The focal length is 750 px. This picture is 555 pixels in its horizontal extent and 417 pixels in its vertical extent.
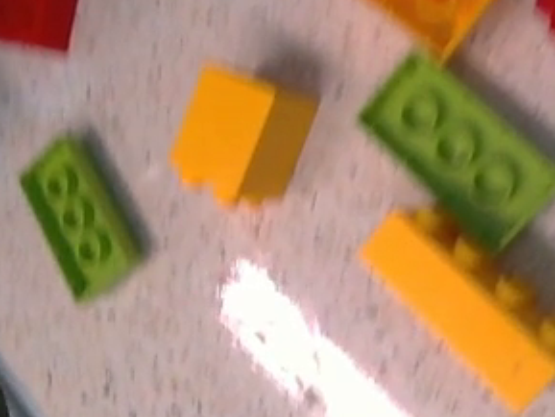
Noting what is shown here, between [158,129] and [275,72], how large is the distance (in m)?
0.057

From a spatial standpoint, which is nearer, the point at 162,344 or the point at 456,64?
the point at 456,64

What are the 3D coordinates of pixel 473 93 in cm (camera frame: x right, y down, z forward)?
(6.4, -3.8, 24.0)

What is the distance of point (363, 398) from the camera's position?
25.8 centimetres

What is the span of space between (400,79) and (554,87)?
48mm

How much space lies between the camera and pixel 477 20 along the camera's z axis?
0.220m

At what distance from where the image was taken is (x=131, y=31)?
0.312 m

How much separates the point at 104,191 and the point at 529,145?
0.555 ft

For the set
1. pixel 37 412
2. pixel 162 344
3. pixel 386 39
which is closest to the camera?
pixel 386 39

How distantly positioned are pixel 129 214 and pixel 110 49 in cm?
7.1

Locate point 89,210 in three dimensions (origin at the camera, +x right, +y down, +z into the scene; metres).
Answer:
(-0.076, 0.000, 0.308)

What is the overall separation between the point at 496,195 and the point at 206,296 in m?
0.119

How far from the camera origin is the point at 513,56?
234mm

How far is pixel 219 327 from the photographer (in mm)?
287

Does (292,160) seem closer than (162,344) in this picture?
Yes

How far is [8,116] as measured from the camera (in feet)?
1.137

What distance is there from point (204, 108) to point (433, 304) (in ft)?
0.329

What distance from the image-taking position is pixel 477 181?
23.0cm

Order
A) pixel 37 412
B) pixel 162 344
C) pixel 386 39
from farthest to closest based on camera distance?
pixel 37 412 → pixel 162 344 → pixel 386 39

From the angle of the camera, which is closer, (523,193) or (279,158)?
(523,193)

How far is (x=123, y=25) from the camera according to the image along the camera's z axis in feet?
1.031

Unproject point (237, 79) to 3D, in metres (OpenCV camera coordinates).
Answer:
(-0.013, -0.043, 0.248)

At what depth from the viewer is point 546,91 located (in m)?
0.229
